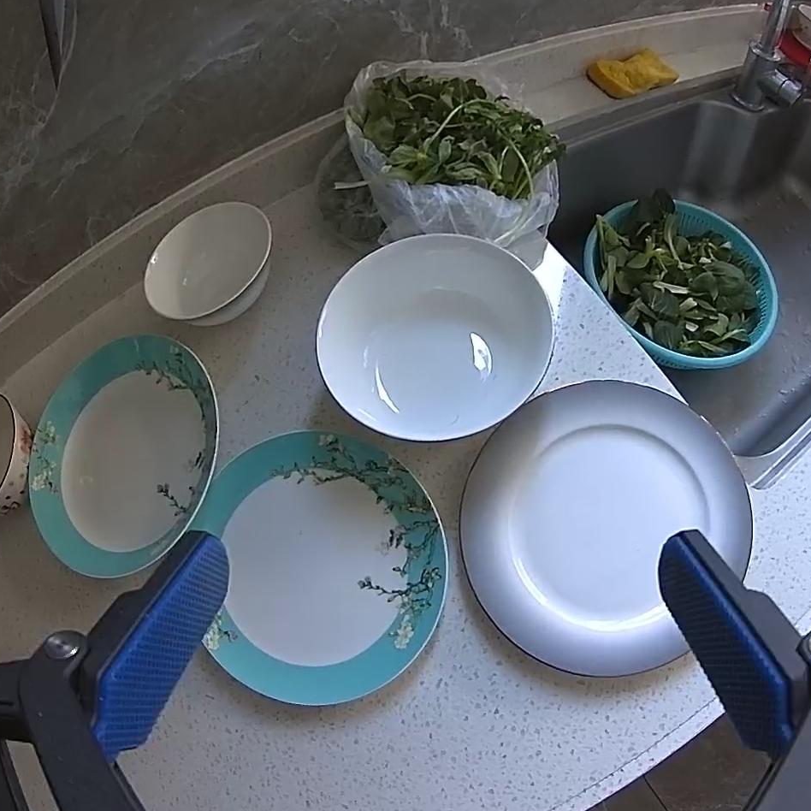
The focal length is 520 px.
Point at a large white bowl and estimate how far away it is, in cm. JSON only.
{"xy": [437, 329], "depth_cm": 38.6}
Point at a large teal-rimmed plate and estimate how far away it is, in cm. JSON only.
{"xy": [333, 534], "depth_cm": 32.8}
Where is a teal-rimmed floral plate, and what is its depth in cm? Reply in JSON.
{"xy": [123, 457], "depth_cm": 36.6}
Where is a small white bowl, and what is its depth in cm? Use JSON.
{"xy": [214, 256], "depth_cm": 41.0}
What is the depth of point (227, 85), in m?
0.362
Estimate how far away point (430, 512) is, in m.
0.322
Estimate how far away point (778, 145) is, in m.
0.642
